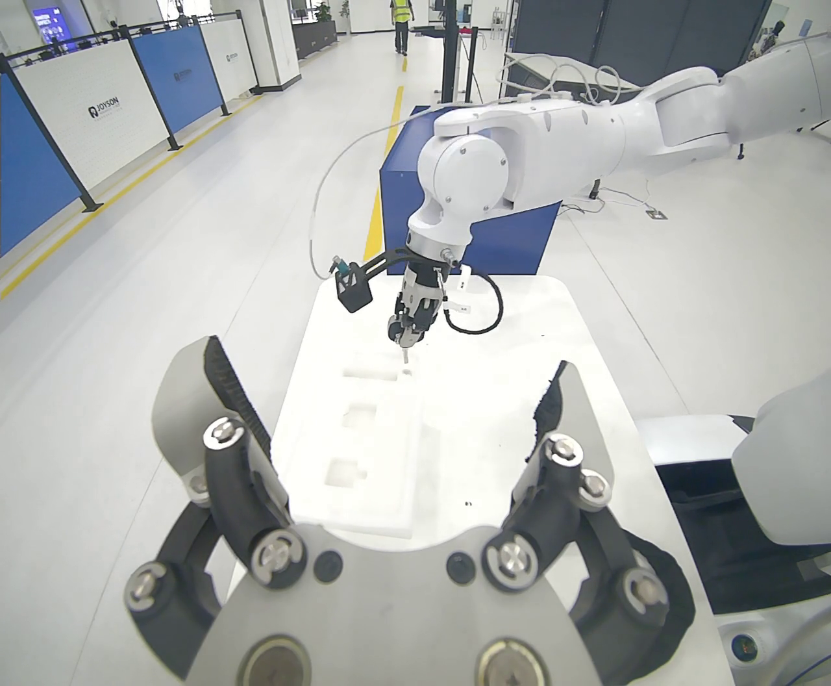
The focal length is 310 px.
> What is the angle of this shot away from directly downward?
43°.
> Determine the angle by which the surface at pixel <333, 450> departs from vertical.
89°.
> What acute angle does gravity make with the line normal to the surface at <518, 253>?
90°.
